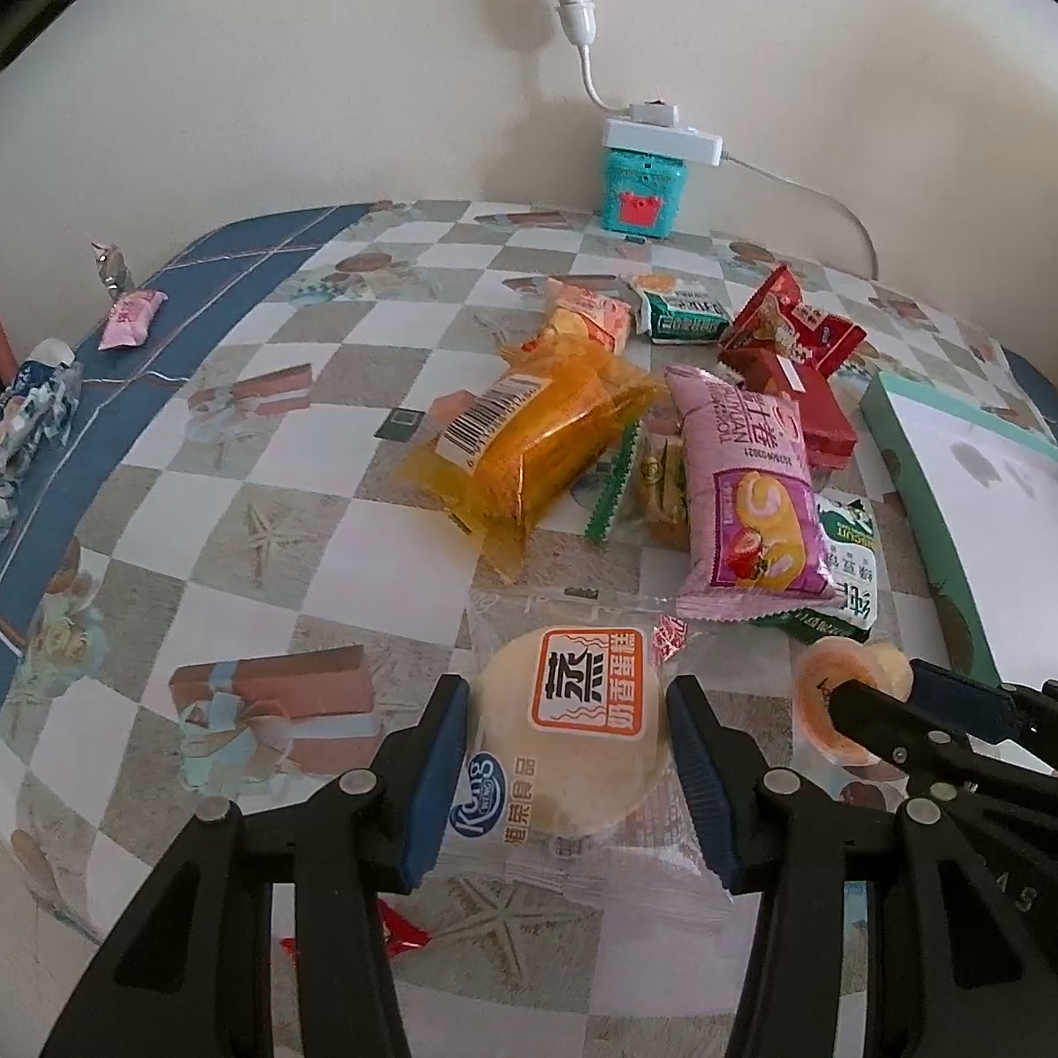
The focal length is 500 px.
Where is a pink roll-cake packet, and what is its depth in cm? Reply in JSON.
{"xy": [746, 489], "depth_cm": 16.2}
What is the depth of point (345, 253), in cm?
37.3
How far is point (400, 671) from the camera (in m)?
0.174
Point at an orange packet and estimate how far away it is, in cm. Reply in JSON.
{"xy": [534, 440], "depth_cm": 18.8}
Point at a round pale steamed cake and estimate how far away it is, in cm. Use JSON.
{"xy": [557, 783], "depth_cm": 10.3}
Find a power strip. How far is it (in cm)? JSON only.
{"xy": [663, 142], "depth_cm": 34.7}
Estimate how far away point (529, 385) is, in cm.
19.7
